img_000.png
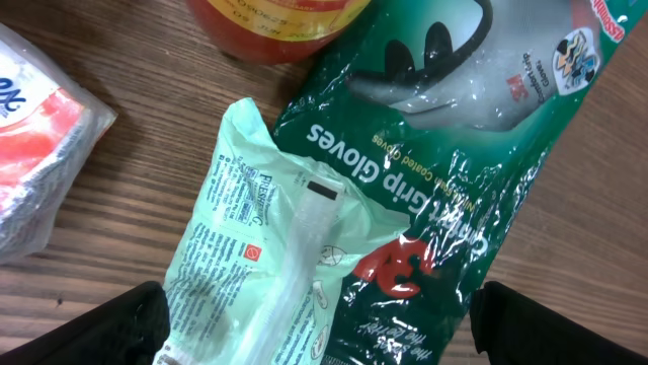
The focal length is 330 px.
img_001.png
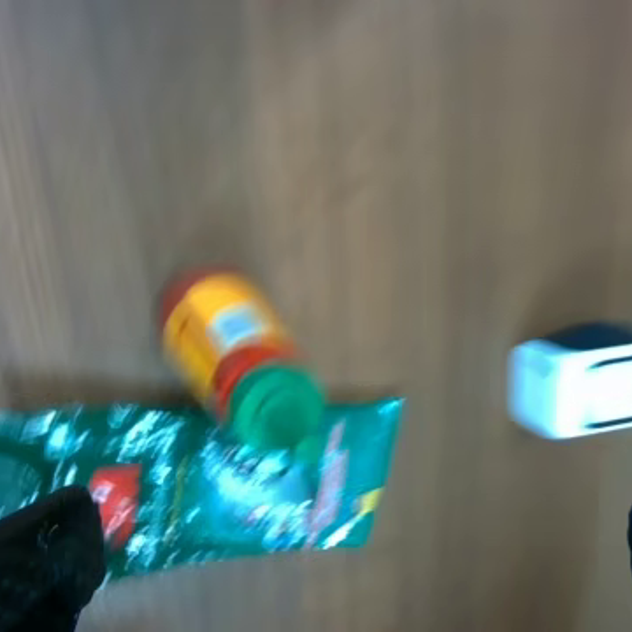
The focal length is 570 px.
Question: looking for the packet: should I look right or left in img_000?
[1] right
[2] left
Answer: [1] right

